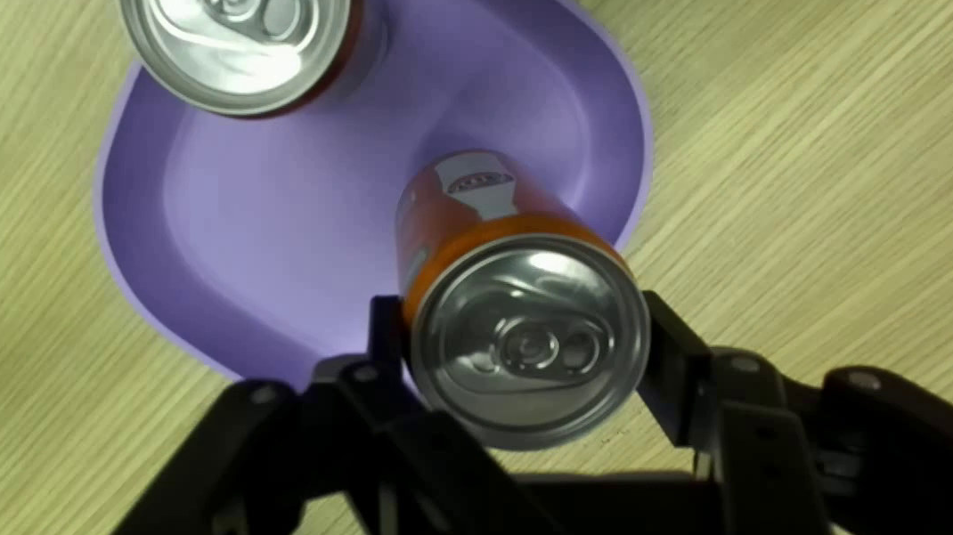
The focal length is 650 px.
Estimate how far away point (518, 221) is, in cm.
15.0
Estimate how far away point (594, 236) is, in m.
0.148
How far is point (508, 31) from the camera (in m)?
0.250
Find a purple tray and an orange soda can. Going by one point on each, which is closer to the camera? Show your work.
Purple tray: at (244, 204), depth ≈ 27.3 cm
Orange soda can: at (525, 304), depth ≈ 14.6 cm
Depths: 14.6 < 27.3
Closer: orange soda can
